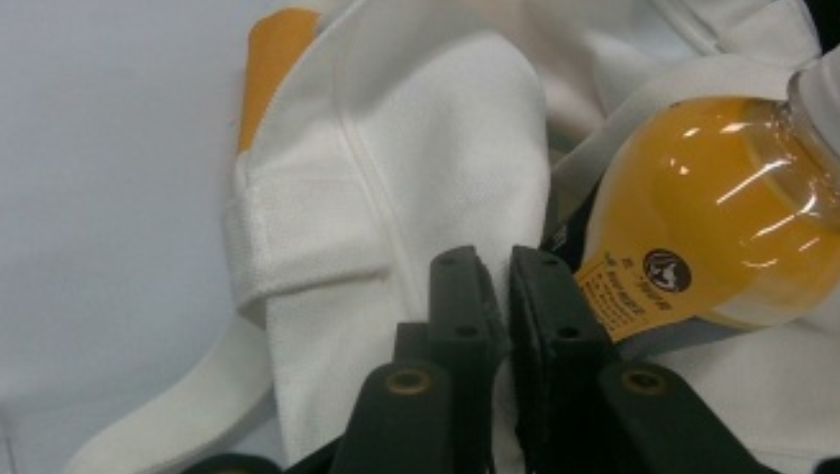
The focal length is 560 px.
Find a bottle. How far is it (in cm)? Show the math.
Pixel: (720, 211)
Edges: (718, 97), (839, 275)
Size in the image = √((839 - 718)² + (275 - 97)²) = 215 px
Real size ≈ 4.7 cm
Distance = focal length × real size / size in the image = 560 × 4.7 / 215 = 12.2 cm
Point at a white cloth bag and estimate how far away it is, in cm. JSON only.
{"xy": [503, 70], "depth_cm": 14.9}
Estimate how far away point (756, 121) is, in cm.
11.5
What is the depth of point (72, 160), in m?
0.20
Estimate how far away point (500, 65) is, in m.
0.15
